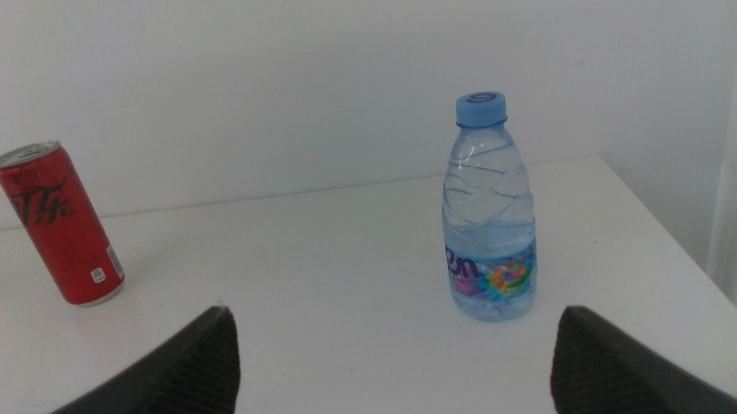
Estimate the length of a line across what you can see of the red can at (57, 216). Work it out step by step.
Real span ≈ 15.2 cm
Opposite edges: (23, 148), (101, 302)
Span in pixels = √((101 − 23)² + (302 − 148)²) = 173 px
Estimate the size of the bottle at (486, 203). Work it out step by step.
Real span ≈ 15.9 cm
Opposite edges: (476, 93), (498, 319)
Span in pixels = √((498 − 476)² + (319 − 93)²) = 227 px
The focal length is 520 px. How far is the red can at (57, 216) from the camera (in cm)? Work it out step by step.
Depth = focal length × real span ÷ span in pixels = 520 × 15.2 ÷ 173 = 45.7 cm
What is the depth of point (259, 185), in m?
0.655
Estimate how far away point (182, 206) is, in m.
0.666
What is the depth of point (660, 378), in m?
0.084
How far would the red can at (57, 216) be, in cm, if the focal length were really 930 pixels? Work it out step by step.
Depth = focal length × real span ÷ span in pixels = 930 × 15.2 ÷ 173 = 81.7 cm
